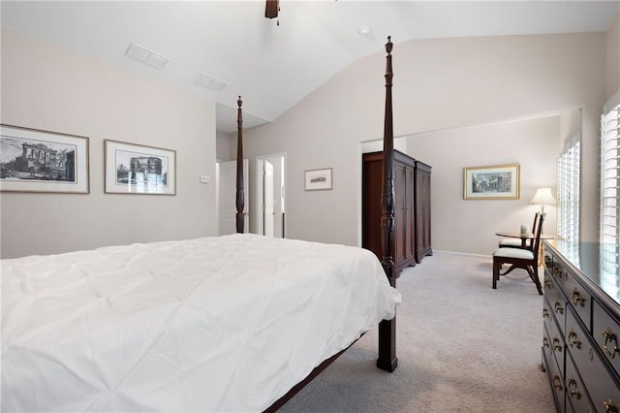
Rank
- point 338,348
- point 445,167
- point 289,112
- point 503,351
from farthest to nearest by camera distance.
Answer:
point 445,167 > point 289,112 > point 503,351 > point 338,348

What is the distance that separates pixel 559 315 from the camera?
1395 mm

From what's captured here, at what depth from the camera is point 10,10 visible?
96.5 inches

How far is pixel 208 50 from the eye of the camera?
11.2 ft

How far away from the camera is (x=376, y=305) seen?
5.36 ft

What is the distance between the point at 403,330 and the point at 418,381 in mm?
710

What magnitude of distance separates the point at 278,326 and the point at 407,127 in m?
3.59

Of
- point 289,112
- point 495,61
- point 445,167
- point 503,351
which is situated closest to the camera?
point 503,351

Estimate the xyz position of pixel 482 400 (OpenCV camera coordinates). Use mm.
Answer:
(976, 1096, 1575)

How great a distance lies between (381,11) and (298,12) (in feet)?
3.19

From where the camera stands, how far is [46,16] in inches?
101

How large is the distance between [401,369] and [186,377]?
5.20ft

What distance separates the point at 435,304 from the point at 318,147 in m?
3.01

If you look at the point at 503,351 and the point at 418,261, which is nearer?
the point at 503,351

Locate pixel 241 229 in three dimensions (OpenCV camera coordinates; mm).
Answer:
(-731, 244, 2986)

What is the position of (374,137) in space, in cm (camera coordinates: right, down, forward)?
(98, -105, 424)

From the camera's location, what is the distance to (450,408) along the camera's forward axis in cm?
152

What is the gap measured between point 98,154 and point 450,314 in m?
4.15

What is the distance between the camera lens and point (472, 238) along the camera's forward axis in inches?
231

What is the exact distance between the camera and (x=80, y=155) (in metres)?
3.01

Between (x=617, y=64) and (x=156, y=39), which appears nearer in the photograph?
(x=617, y=64)

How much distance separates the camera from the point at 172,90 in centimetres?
380
